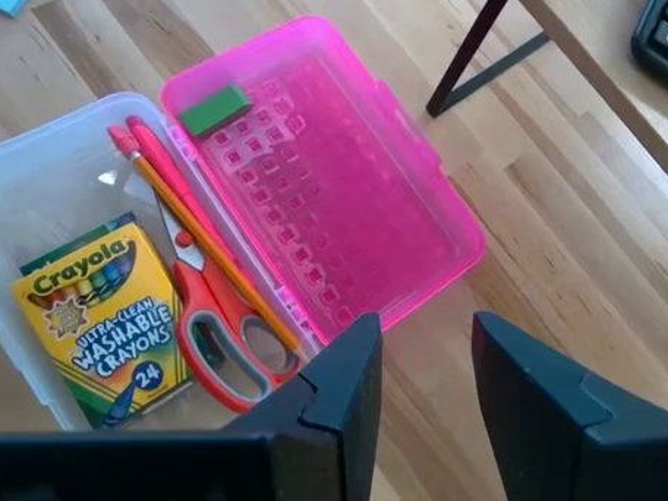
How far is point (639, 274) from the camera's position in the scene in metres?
0.37

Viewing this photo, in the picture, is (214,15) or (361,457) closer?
(361,457)

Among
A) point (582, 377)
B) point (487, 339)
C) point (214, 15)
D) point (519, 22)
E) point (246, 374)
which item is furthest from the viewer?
point (519, 22)

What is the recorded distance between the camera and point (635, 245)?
37.9cm

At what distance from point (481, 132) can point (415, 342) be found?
0.607ft

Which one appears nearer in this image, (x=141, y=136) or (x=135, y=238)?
(x=135, y=238)

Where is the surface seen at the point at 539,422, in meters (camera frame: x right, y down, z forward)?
(0.031, 0.026, 0.068)

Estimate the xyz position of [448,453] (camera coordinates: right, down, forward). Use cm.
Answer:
(7.9, 13.9, 31.7)

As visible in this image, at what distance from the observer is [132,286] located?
28.7 cm

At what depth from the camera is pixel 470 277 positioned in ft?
1.16

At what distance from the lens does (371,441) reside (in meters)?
0.08

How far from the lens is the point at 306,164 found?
1.161ft

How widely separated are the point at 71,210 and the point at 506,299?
1.011 ft

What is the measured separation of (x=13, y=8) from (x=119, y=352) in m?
0.26

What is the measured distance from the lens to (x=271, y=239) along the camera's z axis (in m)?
0.34

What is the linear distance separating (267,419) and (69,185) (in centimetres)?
32.0

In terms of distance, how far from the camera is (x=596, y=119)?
409mm

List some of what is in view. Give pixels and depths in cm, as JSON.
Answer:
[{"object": "crayon box", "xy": [109, 330], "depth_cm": 28.0}, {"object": "open pink lid", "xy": [336, 191], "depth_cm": 35.1}, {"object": "case", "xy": [57, 176], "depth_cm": 32.6}, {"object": "green eraser", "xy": [216, 110], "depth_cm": 34.8}, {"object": "red-pink pen", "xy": [142, 144], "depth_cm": 32.2}]
